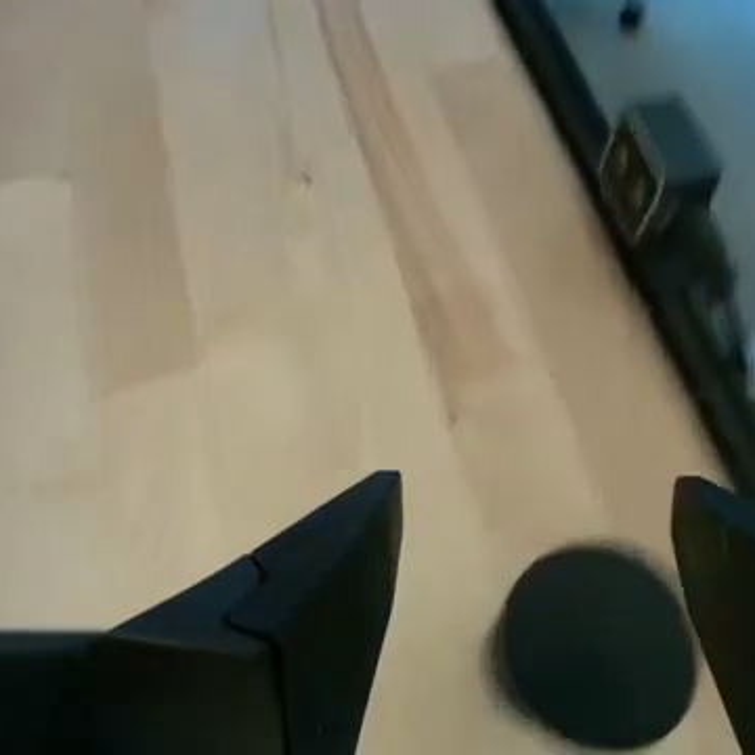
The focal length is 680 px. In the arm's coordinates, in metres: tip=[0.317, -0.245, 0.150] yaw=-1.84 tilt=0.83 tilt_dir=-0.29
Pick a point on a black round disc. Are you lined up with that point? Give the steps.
Black round disc: pixel (592, 642)
Spot straight below the gripper: (510, 576)
Gap right in the image ~ 0.019 m
Gap up in the image ~ -0.015 m
Image right, in the arm's axes = (cos(yaw), sin(yaw)) = (cos(-1.84), sin(-1.84)) = (-0.266, -0.964)
Image up, in the arm's axes = (-sin(yaw), cos(yaw)) = (0.964, -0.266)
Move = gap right * image right + gap up * image up = 0.019 * (-0.266, -0.964) + (-0.015) * (0.964, -0.266) = (-0.020, -0.014) m
Target = tip + move = (0.317, -0.245) + (-0.020, -0.014) = (0.297, -0.259) m
Distance to move = sqrt((-0.020)**2 + (-0.014)**2) = 0.024 m
Lined up (within 0.02 m)? 0.024 >= 0.02, so no
